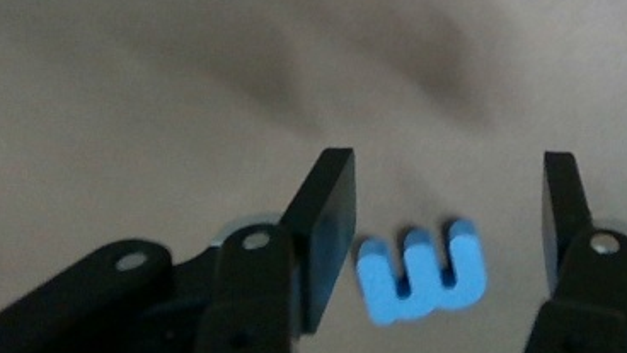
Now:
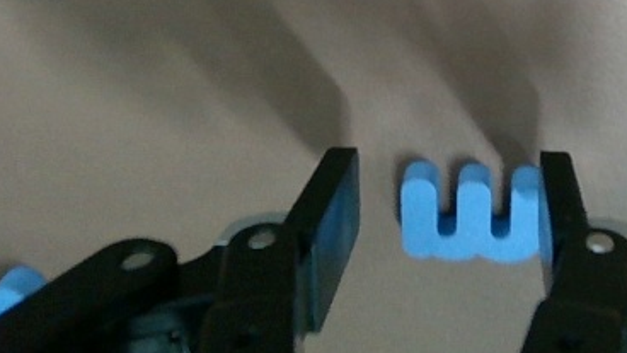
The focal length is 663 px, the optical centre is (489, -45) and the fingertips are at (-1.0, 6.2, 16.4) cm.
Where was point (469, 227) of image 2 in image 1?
[422, 285]
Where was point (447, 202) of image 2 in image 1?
[398, 268]
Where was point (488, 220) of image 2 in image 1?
[437, 276]
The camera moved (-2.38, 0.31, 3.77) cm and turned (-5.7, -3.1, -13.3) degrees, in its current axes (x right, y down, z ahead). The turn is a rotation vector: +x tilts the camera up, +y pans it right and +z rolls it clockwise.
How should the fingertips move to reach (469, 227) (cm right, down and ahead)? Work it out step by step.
Same point in image 1: (422, 285)
Lens distortion: small
With the camera's turn undone = (422, 285) rotated by (5.7, 3.1, 13.3) degrees = (397, 186)
Shift in x = 397 - 469 = -72 px
Pixels from centre = 397 - 489 = -92 px
Depth = (focal length * move right - pixels from centre * move ahead) / shift = (663 * (-2.38) - (-92) * 3.77) / (-72) = (-1577.94 - (-346.84)) / (-72) = -1231.1 / (-72) = 17.1 cm
Right of the camera = (x - centre x) * depth / focal length = (469 - 489) * 17.1 / 663 = -0.5 cm
Down from the camera = (y - centre y) * depth / focal length = (227 - (-45)) * 17.1 / 663 = 7.0 cm
From the fingertips = (right, down, depth) - fingertips = (-0.5, 7.0, 17.1) - (-1.0, 6.2, 16.4) = (0.5, 0.8, 0.7) cm
Between the fingers? maybe
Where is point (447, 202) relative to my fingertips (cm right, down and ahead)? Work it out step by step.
Same point in image 1: (398, 268)
Lens distortion: small
With the camera's turn undone = (398, 268) rotated by (5.7, 3.1, 13.3) degrees = (378, 166)
Shift in x = 378 - 447 = -69 px
Pixels from centre = 378 - 489 = -111 px
Depth = (focal length * move right - pixels from centre * move ahead) / shift = (663 * (-2.38) - (-111) * 3.77) / (-69) = (-1577.94 - (-418.47)) / (-69) = -1159.47 / (-69) = 16.8 cm
Right of the camera = (x - centre x) * depth / focal length = (447 - 489) * 16.8 / 663 = -1.1 cm
Down from the camera = (y - centre y) * depth / focal length = (202 - (-45)) * 16.8 / 663 = 6.3 cm
From the fingertips = (right, down, depth) - fingertips = (-1.1, 6.3, 16.8) - (-1.0, 6.2, 16.4) = (-0.1, 0.1, 0.4) cm
Between the fingers? yes
